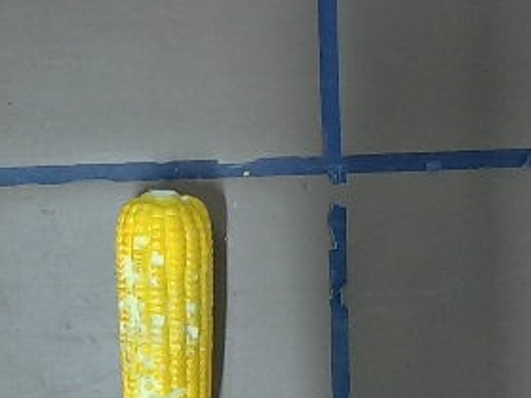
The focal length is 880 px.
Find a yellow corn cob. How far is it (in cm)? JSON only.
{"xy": [166, 252], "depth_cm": 43.4}
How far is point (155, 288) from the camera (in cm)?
43.6
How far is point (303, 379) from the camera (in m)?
0.49
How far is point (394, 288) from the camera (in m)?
0.48
